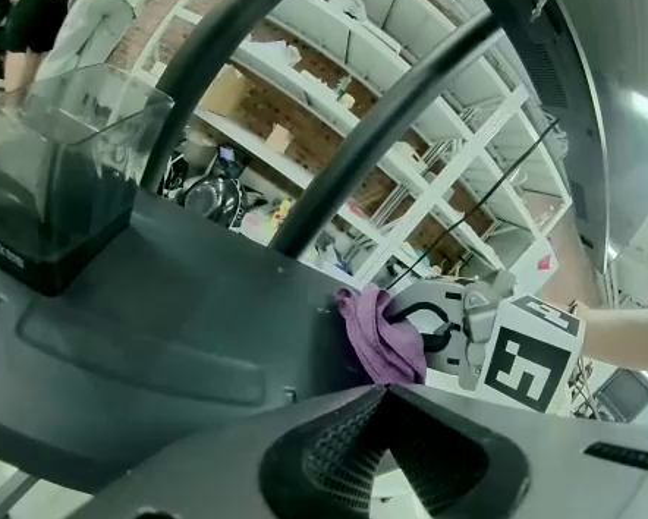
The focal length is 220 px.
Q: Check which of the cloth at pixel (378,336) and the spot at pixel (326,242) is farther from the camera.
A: Looks like the spot at pixel (326,242).
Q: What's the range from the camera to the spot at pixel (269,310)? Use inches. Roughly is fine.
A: Estimated at 8 inches.
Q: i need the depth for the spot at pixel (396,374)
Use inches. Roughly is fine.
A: The camera is 7 inches from the spot at pixel (396,374).
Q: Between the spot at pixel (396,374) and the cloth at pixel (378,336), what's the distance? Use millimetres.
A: I get 42 millimetres.
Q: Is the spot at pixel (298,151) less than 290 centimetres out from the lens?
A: yes
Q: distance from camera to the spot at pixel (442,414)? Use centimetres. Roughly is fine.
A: It's 6 centimetres away.
